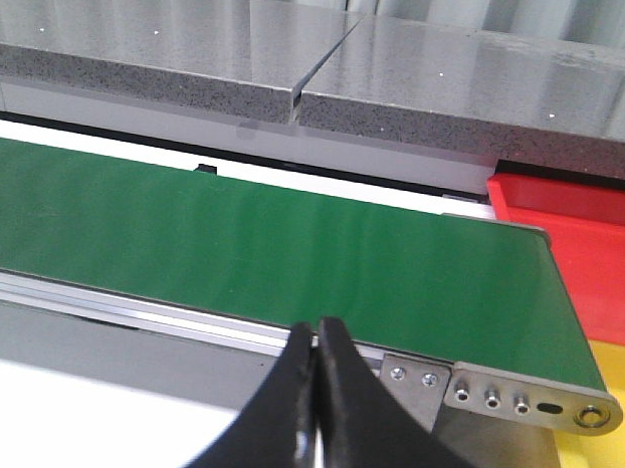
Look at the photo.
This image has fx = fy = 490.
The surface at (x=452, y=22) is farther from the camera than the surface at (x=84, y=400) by 788mm.
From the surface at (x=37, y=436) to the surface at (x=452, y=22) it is 1089mm.
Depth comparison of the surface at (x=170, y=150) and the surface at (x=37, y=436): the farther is the surface at (x=170, y=150).
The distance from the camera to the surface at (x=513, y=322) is 275mm.
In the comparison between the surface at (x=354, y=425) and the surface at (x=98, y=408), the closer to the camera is the surface at (x=354, y=425).
